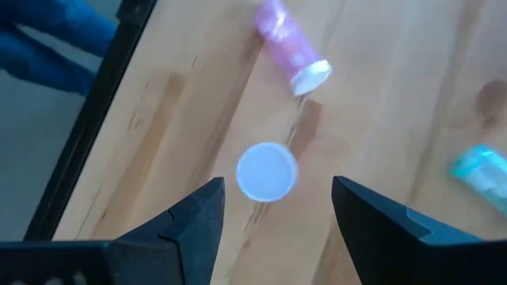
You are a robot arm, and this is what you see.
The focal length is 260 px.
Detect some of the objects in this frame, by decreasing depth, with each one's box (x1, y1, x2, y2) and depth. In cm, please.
white round cap: [291, 60, 332, 97], 15.9 cm
purple glitter tube: [255, 0, 332, 97], 15.7 cm
teal glitter tube: [451, 145, 507, 214], 14.7 cm
white round cap: [236, 142, 298, 202], 11.3 cm

